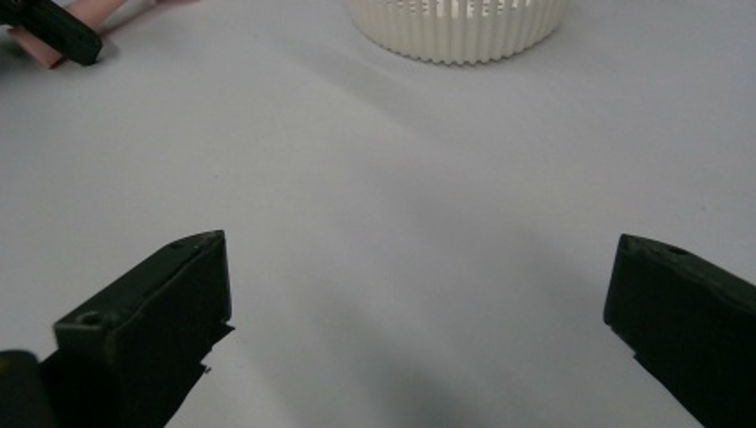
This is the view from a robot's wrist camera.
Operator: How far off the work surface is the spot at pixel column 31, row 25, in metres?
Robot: approximately 0.032 m
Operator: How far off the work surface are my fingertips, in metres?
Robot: approximately 0.048 m
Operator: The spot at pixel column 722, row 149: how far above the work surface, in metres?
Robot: approximately 0.000 m
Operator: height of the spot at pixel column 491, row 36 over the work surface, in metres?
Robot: approximately 0.019 m
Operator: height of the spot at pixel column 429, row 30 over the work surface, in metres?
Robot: approximately 0.023 m
